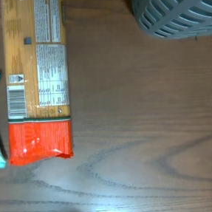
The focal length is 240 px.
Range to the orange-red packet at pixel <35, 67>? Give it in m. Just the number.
0.304

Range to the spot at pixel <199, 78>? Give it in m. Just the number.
0.370

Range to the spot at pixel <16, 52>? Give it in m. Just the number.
0.303

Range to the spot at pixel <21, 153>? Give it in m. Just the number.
0.315

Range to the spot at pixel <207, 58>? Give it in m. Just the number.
0.370

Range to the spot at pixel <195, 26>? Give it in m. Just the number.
0.239

